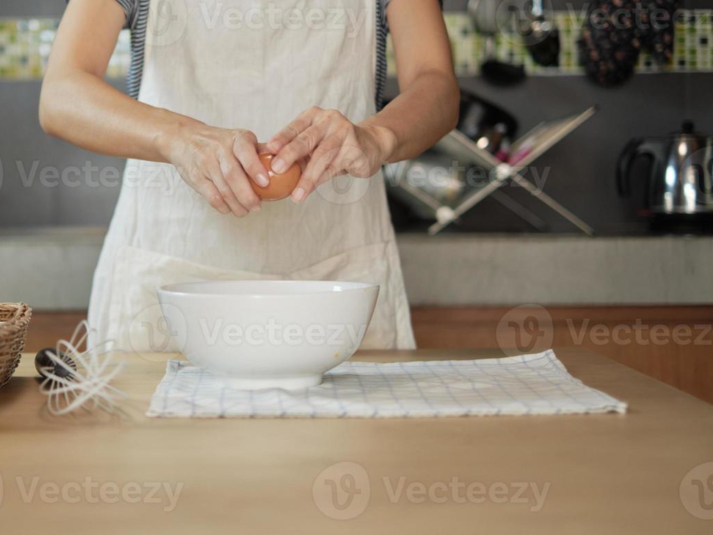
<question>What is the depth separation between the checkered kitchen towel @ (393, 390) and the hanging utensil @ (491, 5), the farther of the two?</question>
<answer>by 1.53 meters</answer>
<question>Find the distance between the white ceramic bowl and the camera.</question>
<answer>About 1.27 meters from the camera.</answer>
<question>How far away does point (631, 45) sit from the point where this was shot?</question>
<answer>Approximately 2.81 meters.</answer>
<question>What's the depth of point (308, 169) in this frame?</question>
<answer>It's roughly 1.45 meters from the lens.</answer>
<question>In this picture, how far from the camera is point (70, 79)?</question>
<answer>The camera is 1.66 meters from point (70, 79).</answer>
